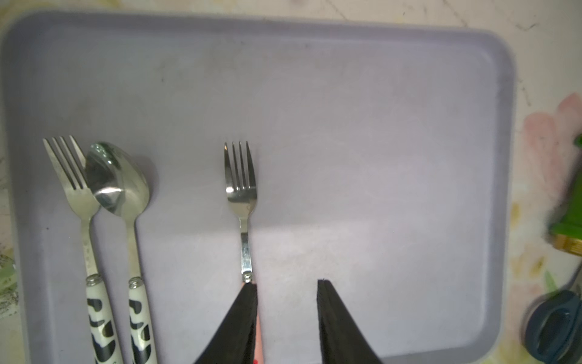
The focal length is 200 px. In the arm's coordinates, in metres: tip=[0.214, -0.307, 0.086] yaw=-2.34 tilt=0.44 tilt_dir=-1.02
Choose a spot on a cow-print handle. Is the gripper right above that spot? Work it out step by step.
Cow-print handle: at (106, 344)
Spot straight below the gripper: (278, 239)
Gap right in the picture ≈ -0.127 m
Gap up in the picture ≈ -0.066 m
Picture right, in the arm's axes = (cos(yaw), sin(yaw)) = (cos(-2.34), sin(-2.34)) = (-0.696, -0.718)
Picture up, in the arm's axes = (-sin(yaw), cos(yaw)) = (0.718, -0.696)
Move = gap right × picture right + gap up × picture up = -0.127 × (-0.696, -0.718) + (-0.066) × (0.718, -0.696) = (0.041, 0.137) m
Target = tip + move = (0.214, -0.307) + (0.041, 0.137) = (0.255, -0.170) m
Distance to move = √(0.041² + 0.137²) = 0.143 m
Lined up (within 0.02 m)? 0.143 ≥ 0.02, so no
